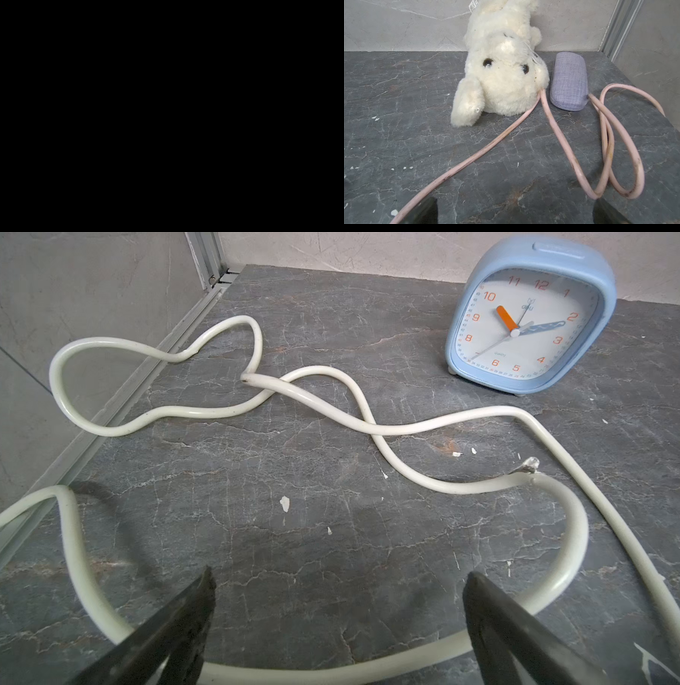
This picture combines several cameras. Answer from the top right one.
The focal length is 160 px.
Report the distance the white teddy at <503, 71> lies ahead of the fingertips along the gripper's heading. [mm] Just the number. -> 133
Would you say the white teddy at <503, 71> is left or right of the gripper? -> left
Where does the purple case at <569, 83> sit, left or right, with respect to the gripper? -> right
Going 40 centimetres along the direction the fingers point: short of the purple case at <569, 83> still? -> no
